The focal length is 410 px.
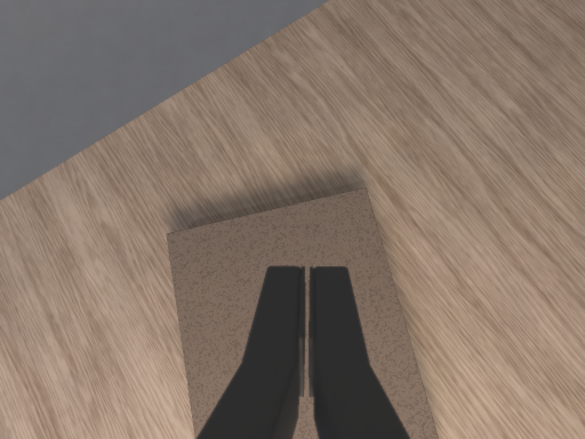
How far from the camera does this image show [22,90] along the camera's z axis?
4.831 ft

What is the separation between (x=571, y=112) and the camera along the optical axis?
44.2 centimetres

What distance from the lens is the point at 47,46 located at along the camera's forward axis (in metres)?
1.516

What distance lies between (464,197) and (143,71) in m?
1.353

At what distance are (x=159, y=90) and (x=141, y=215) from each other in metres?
1.129

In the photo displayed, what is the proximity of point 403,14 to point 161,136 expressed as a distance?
320 mm

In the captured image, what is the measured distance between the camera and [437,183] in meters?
0.431

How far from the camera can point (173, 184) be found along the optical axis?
1.476ft

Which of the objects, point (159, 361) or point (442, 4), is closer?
point (159, 361)

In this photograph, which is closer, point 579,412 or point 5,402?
point 579,412

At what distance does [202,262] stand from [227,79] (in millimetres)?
223

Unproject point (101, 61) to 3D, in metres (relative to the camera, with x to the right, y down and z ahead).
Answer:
(-0.693, -0.573, 1.484)

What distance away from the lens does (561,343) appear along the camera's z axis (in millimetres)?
383

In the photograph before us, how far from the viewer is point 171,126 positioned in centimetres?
46.9

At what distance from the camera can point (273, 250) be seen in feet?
1.288

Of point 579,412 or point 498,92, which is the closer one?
point 579,412

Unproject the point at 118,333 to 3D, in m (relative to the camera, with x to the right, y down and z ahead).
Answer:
(-0.175, 0.114, 0.412)
